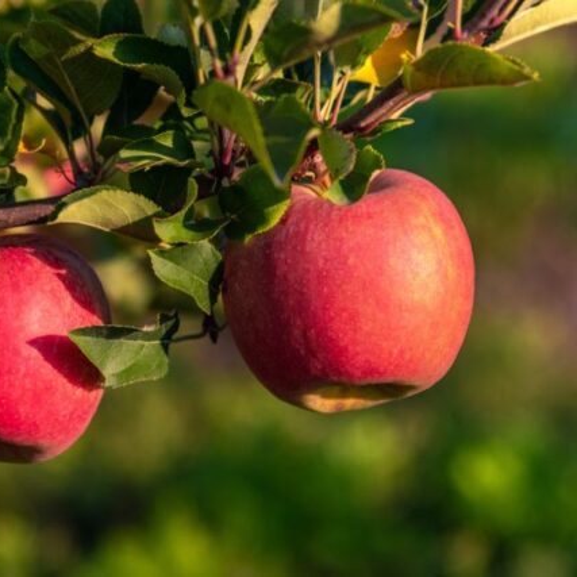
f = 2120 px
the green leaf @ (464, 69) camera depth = 25.4 inches.
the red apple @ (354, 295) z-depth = 27.7 inches.
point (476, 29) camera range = 26.9 inches.
